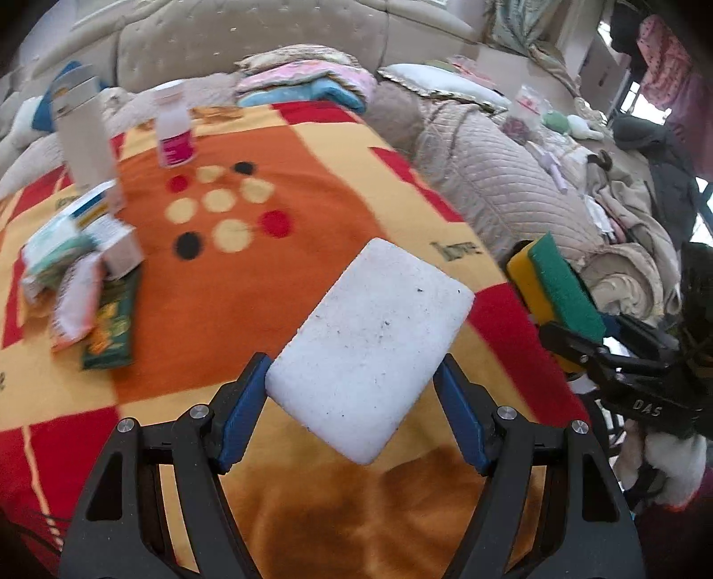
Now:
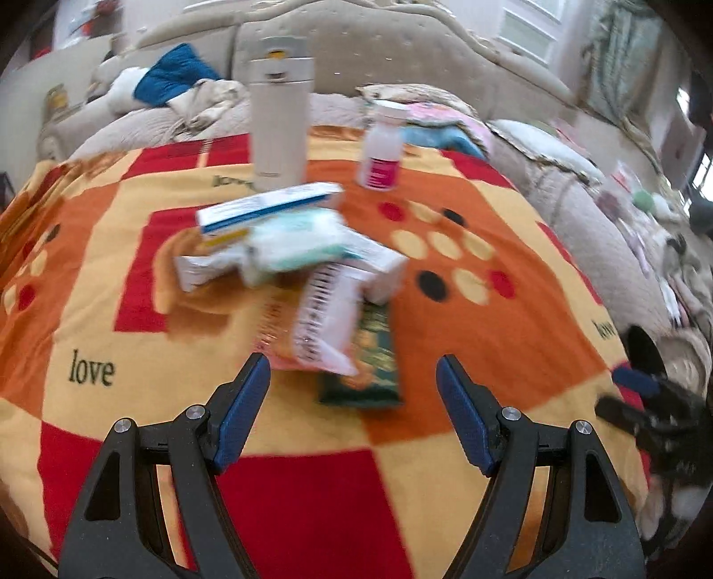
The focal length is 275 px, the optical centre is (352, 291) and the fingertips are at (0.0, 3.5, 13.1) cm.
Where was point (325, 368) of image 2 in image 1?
[66, 343]
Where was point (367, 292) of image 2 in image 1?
[106, 270]
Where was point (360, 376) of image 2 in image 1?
[100, 343]
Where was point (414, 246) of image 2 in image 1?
[185, 211]
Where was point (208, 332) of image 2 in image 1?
[40, 331]
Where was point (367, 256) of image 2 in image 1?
[107, 239]
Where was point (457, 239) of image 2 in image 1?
[236, 190]
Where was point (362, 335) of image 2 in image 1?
[110, 307]
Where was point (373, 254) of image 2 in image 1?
[110, 236]
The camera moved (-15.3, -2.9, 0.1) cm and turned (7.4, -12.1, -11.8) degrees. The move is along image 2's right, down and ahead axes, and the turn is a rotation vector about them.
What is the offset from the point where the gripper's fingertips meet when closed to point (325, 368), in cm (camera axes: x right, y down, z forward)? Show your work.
Match in image 1: (66, 343)
Lens distortion: too large to triangulate
Depth by eye: about 14.0 cm
Right of the camera = (x - centre x) * depth / focal length = (325 - 352) * 14.0 / 275 = -1.4 cm
Down from the camera = (y - centre y) * depth / focal length = (368 - 291) * 14.0 / 275 = 3.9 cm
From the fingertips = (right, down, depth) - fingertips = (-1.4, 3.9, 14.0) - (0.0, 3.5, 13.1) = (-1.4, 0.4, 0.9) cm
Would closing now pinch that exact spot? maybe
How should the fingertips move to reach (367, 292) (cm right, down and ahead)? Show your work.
Match in image 1: (106, 270)
Lens distortion: too large to triangulate
Depth by eye: about 18.2 cm
Right of the camera = (x - centre x) * depth / focal length = (367 - 352) * 18.2 / 275 = 1.0 cm
Down from the camera = (y - centre y) * depth / focal length = (292 - 291) * 18.2 / 275 = 0.1 cm
From the fingertips = (right, down, depth) - fingertips = (1.0, 0.1, 18.2) - (0.0, 3.5, 13.1) = (1.0, -3.4, 5.1) cm
Would closing now pinch that exact spot? no
